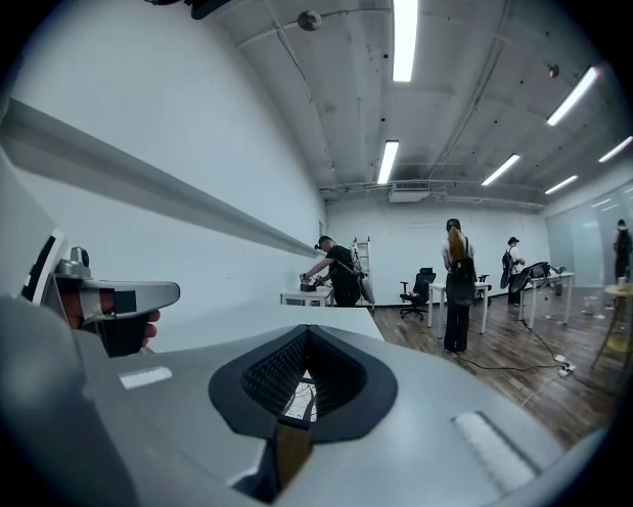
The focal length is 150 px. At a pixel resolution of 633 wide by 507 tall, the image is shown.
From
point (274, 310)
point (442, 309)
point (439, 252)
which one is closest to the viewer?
point (274, 310)

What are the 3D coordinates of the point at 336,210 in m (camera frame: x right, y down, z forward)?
(0.599, -1.269, 4.394)

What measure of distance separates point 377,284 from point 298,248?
2.434 meters

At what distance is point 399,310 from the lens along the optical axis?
10.753ft

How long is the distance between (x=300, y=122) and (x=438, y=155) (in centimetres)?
299.4

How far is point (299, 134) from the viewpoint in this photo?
215.8 centimetres

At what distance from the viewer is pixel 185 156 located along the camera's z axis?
0.575m

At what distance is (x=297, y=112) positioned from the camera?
5.748ft

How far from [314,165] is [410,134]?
6.433 ft

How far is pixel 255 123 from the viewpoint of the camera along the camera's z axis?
3.867 ft

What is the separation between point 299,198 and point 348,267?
129.2cm

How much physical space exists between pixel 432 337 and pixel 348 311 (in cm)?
172.6

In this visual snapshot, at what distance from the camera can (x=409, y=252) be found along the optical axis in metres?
3.747

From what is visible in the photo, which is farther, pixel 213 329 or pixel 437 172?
pixel 437 172

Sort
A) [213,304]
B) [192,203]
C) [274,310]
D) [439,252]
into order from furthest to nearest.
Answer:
[439,252] → [274,310] → [213,304] → [192,203]

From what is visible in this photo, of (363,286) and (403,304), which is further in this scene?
(403,304)

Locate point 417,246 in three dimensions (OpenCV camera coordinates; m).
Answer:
(2.698, -0.177, 3.716)

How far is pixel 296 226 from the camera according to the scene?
2087mm

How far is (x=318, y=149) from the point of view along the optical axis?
8.313 ft

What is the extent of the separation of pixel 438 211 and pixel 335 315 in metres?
4.588

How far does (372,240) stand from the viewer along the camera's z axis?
4.027 meters

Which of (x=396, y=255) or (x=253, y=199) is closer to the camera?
(x=253, y=199)

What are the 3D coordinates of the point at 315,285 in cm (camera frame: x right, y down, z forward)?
(-1.3, 42.5, 200.5)
